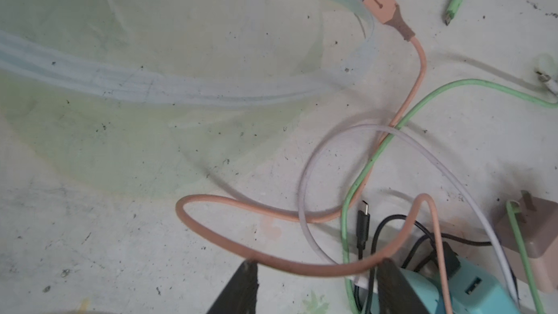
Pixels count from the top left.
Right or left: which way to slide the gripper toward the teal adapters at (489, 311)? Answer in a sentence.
For alignment with the teal adapters at (489, 311), the direction of travel is right.
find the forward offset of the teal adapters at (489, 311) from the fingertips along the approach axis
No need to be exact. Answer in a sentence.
The forward offset of the teal adapters at (489, 311) from the gripper's fingertips along the approach axis is 3 centimetres.
